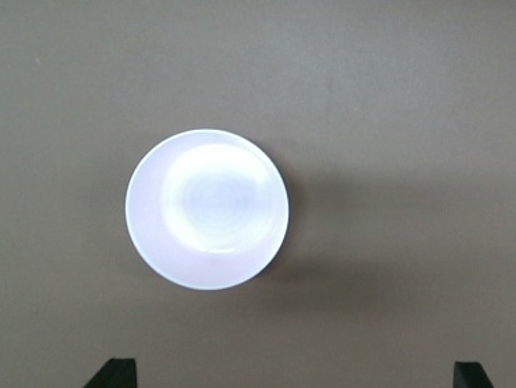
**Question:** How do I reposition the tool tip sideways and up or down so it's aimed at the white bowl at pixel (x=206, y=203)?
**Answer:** You'd go 9.3 cm to the left and 1.0 cm up.

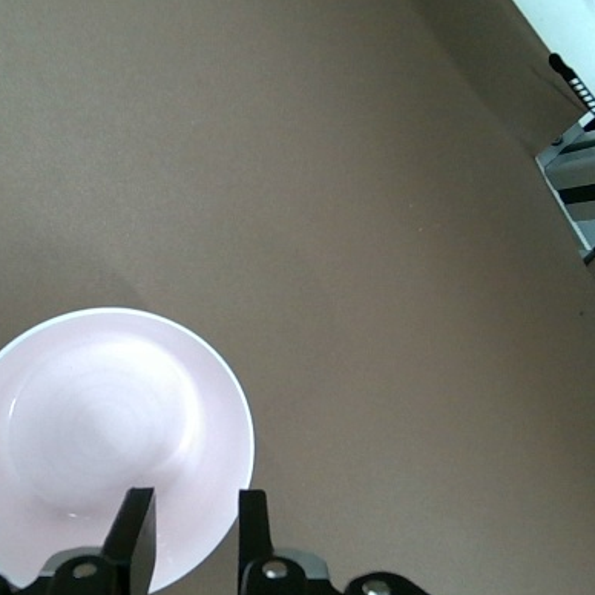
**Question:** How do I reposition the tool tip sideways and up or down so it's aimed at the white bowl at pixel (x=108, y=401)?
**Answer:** You'd go 4.9 cm to the left and 0.5 cm up.

